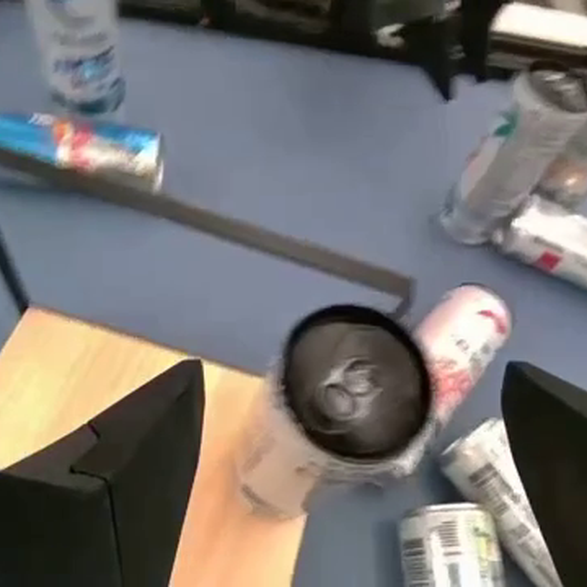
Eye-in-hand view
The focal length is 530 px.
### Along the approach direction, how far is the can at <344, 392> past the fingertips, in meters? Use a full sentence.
The approach depth from the fingertips to the can at <344, 392> is about 0.049 m.

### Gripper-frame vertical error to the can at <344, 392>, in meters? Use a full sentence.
In the gripper's own frame, the vertical correction needed to align with the can at <344, 392> is 0.032 m down.

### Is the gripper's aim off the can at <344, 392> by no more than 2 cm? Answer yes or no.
no

